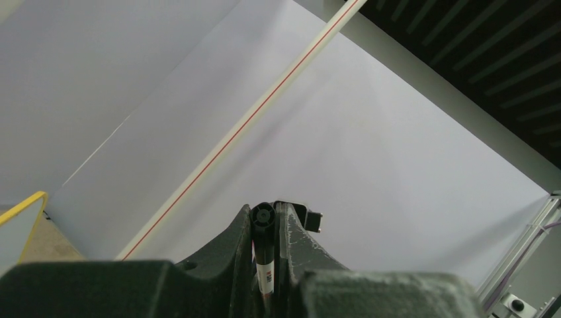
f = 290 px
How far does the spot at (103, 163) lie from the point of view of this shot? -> Roughly 0.82 meters from the viewpoint.
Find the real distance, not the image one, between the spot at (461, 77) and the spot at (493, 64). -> That's roughly 0.30 meters.
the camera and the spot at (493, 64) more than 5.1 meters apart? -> Nope
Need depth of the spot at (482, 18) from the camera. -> The camera is 2.17 meters from the spot at (482, 18).
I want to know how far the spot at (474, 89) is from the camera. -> It's roughly 2.61 meters from the lens.
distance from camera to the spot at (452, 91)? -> Looks like 2.68 meters.
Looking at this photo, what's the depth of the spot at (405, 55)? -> Looks like 2.79 meters.
